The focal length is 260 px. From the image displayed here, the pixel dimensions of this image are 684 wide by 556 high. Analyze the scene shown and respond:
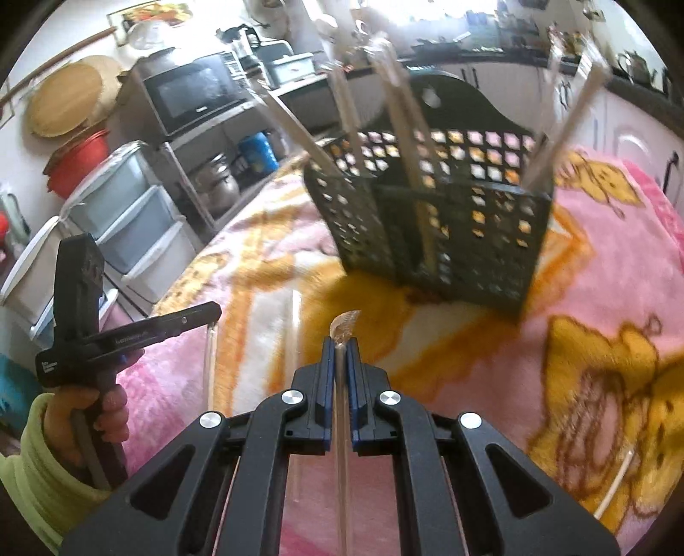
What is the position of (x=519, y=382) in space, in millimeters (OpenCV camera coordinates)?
(120, 68, 135)

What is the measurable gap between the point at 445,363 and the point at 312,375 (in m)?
0.113

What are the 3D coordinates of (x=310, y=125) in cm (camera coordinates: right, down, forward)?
(-20.4, -109.9, 160.4)

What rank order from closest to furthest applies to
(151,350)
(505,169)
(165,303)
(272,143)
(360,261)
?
1. (505,169)
2. (360,261)
3. (151,350)
4. (165,303)
5. (272,143)

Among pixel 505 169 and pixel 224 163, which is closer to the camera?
pixel 505 169

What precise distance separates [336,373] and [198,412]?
0.596 ft

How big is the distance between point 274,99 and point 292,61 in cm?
143.0

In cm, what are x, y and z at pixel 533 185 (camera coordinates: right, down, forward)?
(10.0, -5.0, 10.1)

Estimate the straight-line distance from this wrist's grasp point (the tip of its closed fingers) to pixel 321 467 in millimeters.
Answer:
89

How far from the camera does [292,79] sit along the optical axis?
111.9 cm

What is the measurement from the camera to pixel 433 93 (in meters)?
0.149

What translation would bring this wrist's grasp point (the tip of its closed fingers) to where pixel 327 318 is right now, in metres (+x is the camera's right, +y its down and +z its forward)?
(-0.012, -0.004, 0.099)

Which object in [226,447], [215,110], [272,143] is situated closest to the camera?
[226,447]

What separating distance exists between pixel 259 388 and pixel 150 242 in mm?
789

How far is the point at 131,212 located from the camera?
601 millimetres

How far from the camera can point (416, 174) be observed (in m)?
0.179

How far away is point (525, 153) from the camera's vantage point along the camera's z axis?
135 mm

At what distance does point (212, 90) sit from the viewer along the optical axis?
0.732 m

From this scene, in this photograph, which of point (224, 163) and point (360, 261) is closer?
point (360, 261)

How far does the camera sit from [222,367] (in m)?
0.229

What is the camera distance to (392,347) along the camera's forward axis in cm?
19.0

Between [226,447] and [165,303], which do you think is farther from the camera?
[165,303]

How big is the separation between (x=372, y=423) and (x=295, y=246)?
0.908ft

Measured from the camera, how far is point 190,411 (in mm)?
202

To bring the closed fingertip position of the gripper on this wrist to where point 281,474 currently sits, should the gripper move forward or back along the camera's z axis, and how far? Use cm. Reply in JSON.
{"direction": "back", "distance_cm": 7.6}

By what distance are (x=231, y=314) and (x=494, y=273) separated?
0.859 feet

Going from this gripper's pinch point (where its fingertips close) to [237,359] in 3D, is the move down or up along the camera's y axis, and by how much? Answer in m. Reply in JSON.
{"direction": "down", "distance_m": 0.038}
